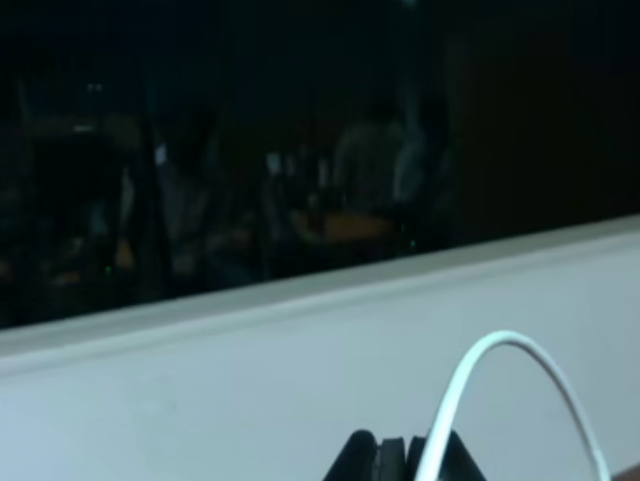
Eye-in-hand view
Query: Give me the range from the camera to the spot at 44,443.
Result: 51.1 cm
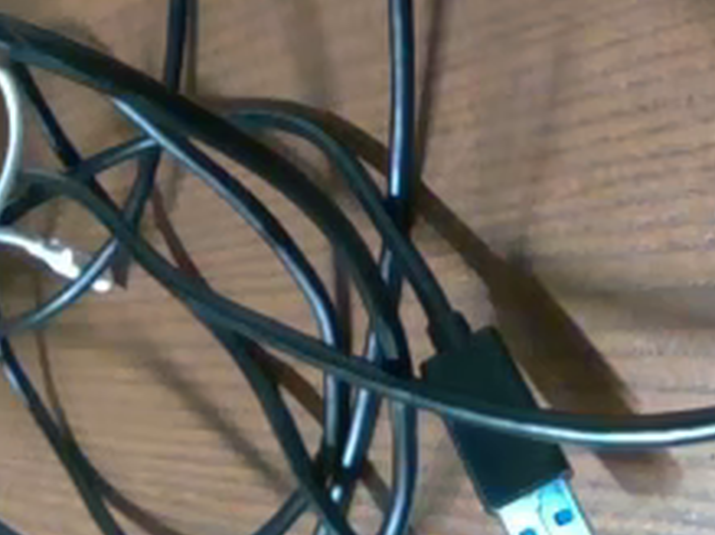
Query: Give me the range from the camera to the spot at 315,125.
Result: 21.8 cm
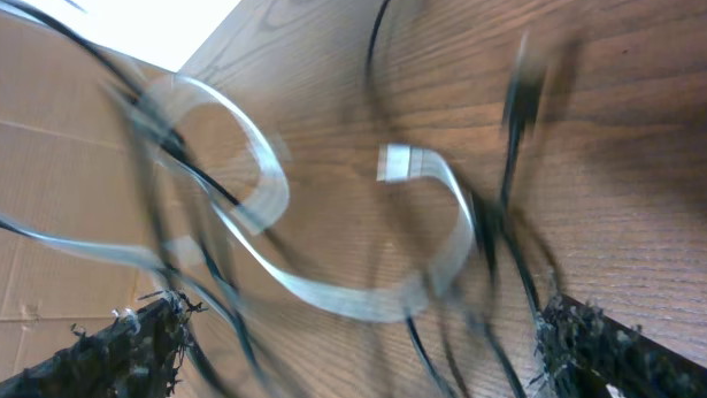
Query: Give me the range from the camera to the spot at 679,146.
Result: 15.0 cm
